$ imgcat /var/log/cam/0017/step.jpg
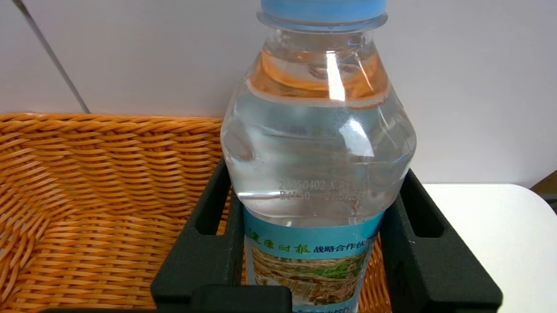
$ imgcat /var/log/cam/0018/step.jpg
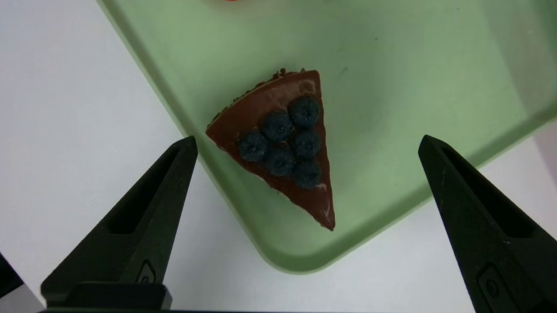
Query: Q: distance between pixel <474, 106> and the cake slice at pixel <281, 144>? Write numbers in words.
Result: Fifteen centimetres.
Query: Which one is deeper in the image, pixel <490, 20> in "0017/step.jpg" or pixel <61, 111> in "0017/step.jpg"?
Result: Pixel <61, 111> in "0017/step.jpg".
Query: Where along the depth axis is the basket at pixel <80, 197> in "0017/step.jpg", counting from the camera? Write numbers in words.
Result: Twenty-three centimetres.
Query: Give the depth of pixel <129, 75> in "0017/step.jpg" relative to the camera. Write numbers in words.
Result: Eighteen centimetres.
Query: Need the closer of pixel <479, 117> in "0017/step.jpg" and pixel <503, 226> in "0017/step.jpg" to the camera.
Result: Pixel <479, 117> in "0017/step.jpg".
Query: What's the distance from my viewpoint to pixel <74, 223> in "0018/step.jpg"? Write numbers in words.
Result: Nineteen centimetres.
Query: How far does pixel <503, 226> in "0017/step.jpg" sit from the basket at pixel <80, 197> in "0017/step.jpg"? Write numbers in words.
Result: Thirty-six centimetres.
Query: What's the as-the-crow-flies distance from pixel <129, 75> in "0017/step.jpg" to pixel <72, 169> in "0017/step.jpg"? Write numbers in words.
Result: Nine centimetres.
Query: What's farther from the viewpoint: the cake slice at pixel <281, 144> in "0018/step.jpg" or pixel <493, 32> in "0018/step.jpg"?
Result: Pixel <493, 32> in "0018/step.jpg".
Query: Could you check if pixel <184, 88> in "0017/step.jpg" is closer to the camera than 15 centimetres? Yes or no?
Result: No.
